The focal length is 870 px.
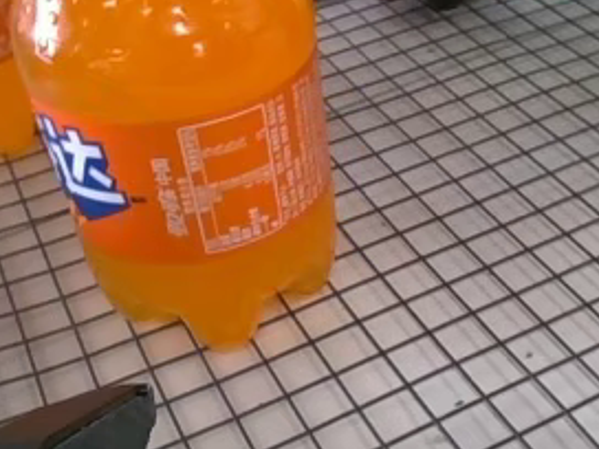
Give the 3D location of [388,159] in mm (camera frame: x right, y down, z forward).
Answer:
(27, -19, 270)

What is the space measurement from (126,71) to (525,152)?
0.451 feet

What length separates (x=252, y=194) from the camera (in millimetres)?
187

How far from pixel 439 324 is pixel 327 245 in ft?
0.111

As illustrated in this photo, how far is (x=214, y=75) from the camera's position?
172 millimetres

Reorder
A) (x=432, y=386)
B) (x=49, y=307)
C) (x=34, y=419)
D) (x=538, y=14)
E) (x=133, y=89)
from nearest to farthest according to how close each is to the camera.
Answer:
(x=34, y=419)
(x=133, y=89)
(x=432, y=386)
(x=49, y=307)
(x=538, y=14)

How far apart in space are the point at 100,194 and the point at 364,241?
0.080 metres

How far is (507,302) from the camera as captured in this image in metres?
0.216

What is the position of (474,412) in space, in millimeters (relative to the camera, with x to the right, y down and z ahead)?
(39, 42, 190)

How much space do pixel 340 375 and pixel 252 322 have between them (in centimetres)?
2.5

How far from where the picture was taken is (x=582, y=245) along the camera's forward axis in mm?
229

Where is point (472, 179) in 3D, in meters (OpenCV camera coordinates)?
(0.051, -0.013, 0.258)

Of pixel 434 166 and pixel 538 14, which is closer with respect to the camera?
pixel 434 166

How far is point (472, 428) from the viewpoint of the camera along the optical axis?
18.7cm

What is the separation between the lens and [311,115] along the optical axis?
19.1cm

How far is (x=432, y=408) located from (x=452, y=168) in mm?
92

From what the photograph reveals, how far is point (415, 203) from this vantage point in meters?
0.251

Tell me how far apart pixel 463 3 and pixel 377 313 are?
16.9 centimetres

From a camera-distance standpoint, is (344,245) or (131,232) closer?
(131,232)

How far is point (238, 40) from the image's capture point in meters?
0.172

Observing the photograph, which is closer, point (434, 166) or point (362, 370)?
point (362, 370)

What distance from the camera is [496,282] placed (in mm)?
223

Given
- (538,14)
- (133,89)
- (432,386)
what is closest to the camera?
(133,89)
